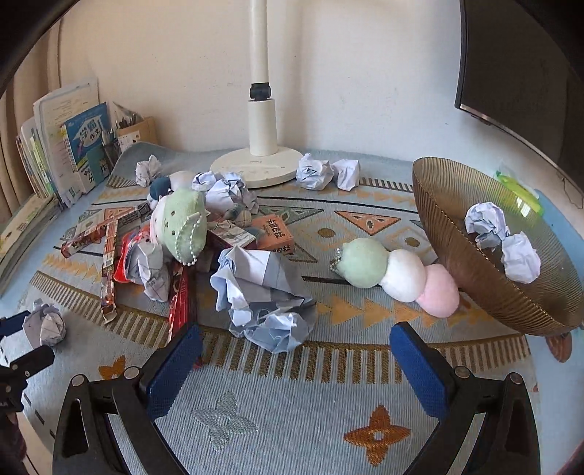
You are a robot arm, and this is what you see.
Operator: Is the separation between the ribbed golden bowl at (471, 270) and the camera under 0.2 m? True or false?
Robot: True.
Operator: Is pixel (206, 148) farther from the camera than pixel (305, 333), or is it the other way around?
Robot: Pixel (206, 148).
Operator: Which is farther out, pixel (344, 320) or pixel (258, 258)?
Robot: Pixel (344, 320).
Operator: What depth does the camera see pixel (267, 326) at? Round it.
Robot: 0.13 m.
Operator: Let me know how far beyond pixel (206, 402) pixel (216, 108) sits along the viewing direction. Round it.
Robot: 0.25 m.
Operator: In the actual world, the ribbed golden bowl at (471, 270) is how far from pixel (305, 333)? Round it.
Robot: 0.12 m.
